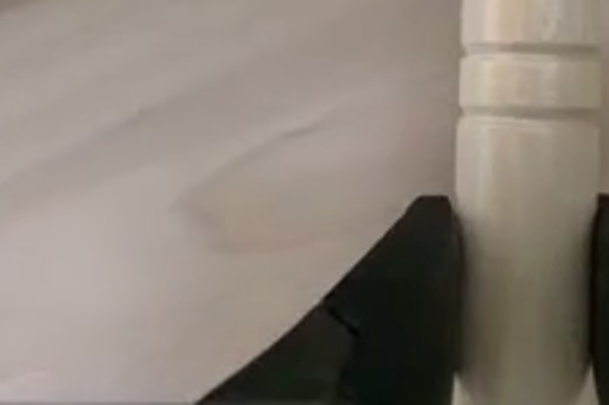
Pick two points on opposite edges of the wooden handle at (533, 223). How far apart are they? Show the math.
Physical size ≈ 1.4 cm
Edge pixels: (462, 221), (587, 225)
Apparent size = √((587 − 462)² + (225 − 221)²) = 125 px
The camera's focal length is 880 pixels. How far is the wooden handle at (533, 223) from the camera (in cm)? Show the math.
Depth = focal length × physical size / apparent size = 880 × 1.4 / 125 = 9.9 cm
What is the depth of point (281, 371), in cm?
6.3
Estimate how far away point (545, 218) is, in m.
0.095
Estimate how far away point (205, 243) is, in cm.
11.2
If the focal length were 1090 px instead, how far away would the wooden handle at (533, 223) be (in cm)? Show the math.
Depth = focal length × physical size / apparent size = 1090 × 1.4 / 125 = 12.2 cm
